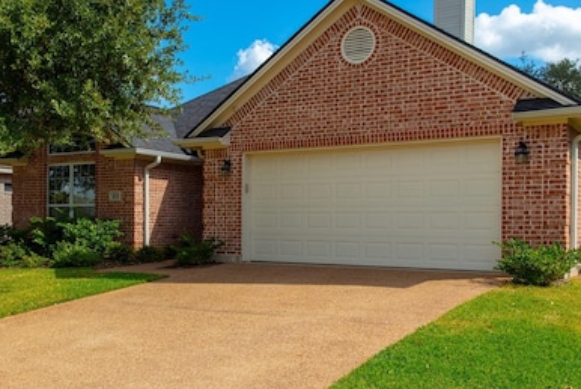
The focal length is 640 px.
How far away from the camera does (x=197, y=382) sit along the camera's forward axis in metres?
5.44

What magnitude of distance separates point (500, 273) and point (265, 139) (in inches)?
204

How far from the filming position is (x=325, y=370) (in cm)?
557

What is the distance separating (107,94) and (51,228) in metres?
6.87

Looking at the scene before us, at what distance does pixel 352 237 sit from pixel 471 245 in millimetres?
2237

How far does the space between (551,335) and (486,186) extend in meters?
4.54

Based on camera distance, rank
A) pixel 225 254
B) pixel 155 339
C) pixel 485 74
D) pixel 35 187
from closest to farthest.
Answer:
pixel 155 339, pixel 485 74, pixel 225 254, pixel 35 187

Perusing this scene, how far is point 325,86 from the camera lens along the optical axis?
12.2 meters

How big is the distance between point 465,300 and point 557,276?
2016 millimetres

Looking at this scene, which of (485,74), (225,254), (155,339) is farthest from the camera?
(225,254)

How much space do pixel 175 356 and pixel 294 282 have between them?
404 cm

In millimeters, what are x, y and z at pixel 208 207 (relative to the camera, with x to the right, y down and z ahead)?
(-1743, 268, 13588)

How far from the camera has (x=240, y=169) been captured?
13.2m

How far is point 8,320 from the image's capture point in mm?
8128

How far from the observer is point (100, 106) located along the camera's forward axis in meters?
8.18

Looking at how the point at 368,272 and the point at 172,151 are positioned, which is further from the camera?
the point at 172,151

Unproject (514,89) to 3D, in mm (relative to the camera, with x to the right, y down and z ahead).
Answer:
(3624, -1698, 10330)

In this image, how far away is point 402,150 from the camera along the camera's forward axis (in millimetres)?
11533

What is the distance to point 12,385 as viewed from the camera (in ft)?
18.2

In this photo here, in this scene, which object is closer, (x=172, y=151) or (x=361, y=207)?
(x=361, y=207)

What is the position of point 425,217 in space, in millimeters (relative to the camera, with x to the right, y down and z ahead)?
(2365, 406, 11249)

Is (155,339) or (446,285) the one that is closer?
(155,339)

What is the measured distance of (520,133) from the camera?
404 inches
